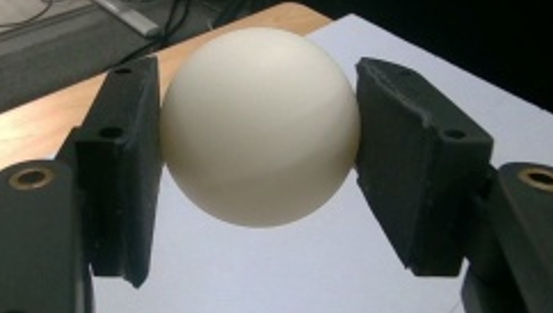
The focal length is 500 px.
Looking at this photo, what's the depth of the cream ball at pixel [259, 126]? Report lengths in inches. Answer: It's about 3.8 inches away.
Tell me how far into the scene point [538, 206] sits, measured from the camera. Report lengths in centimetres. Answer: Maybe 7.5 centimetres.
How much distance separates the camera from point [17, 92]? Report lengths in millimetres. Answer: I'd say 1524 millimetres.
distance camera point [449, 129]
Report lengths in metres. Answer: About 0.085 metres from the camera.
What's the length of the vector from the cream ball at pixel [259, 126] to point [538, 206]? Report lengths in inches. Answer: Close to 1.9 inches.
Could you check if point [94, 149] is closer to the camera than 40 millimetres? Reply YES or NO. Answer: NO
